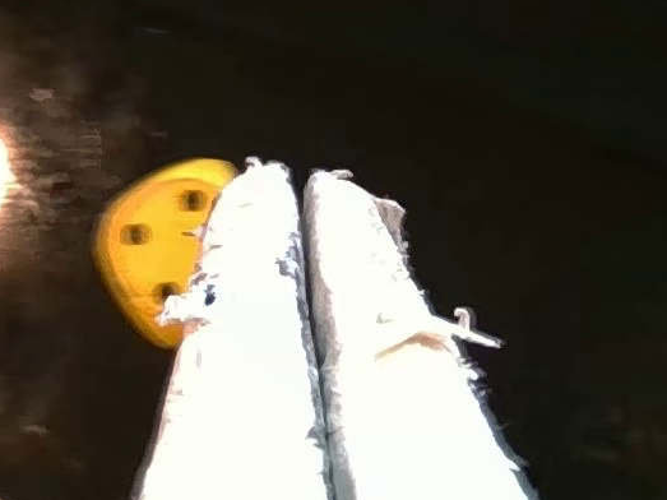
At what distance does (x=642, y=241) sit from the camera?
30.8 centimetres

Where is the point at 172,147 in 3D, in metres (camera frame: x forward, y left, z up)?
(0.322, 0.064, 0.040)

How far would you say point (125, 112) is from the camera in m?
0.324

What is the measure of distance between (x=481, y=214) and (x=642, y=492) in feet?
0.359

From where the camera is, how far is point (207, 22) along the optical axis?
32.8 cm

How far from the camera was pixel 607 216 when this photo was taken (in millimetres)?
310

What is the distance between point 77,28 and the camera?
1.082 feet

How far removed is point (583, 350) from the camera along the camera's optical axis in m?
0.304

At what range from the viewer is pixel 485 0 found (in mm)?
323

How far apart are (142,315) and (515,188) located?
0.144 metres

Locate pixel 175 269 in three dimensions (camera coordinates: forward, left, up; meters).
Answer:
(0.263, 0.052, -0.007)

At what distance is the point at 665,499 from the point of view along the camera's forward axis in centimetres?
29.6

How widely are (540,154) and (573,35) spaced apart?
0.047 metres

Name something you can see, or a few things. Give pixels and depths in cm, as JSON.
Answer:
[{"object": "yellow die", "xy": [148, 246], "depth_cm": 26.4}]

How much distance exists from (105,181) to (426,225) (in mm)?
126
